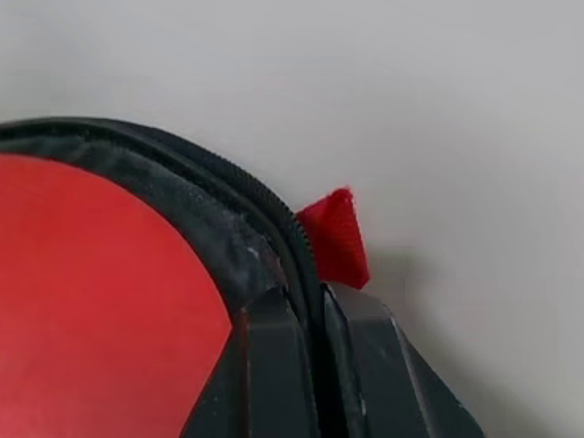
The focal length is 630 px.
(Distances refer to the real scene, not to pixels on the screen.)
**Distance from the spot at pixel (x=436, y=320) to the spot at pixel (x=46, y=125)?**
10.2 cm

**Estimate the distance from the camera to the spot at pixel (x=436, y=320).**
14.0 cm

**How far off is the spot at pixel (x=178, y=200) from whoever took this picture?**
12.3 cm

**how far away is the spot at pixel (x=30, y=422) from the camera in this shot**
10.1 cm

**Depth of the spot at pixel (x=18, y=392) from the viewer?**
10.5 cm

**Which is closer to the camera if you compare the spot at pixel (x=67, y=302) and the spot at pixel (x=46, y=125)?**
the spot at pixel (x=67, y=302)

